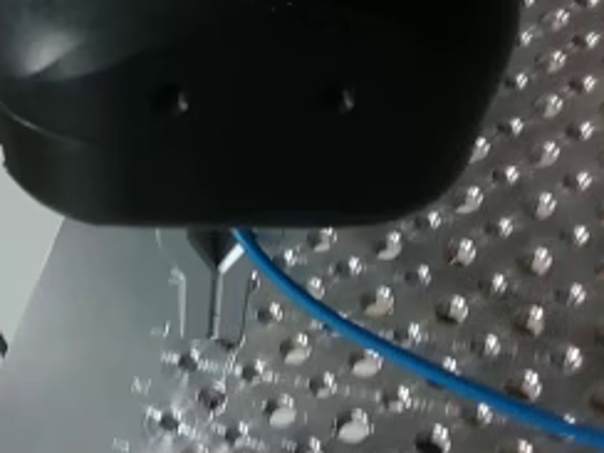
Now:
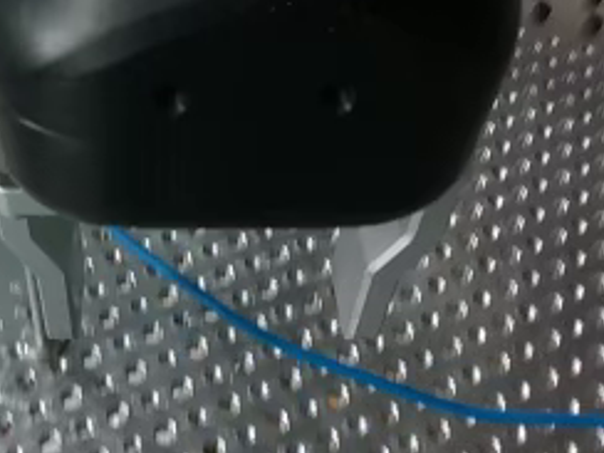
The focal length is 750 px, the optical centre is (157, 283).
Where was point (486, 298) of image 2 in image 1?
out of view
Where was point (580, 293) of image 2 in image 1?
out of view
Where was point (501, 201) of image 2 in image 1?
out of view
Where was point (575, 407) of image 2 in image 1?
out of view
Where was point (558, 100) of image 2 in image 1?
out of view
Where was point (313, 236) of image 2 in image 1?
out of view
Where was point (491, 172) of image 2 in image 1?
out of view
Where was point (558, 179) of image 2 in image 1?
out of view
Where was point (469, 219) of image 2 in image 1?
out of view
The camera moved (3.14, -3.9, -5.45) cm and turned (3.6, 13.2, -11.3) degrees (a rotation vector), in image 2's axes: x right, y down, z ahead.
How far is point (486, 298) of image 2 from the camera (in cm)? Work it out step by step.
Match in image 1: out of view, so can't triangulate
Depth by eye ≈ 33.5 cm
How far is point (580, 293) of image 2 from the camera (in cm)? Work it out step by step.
Match in image 1: out of view, so can't triangulate
Depth by eye ≈ 33.9 cm
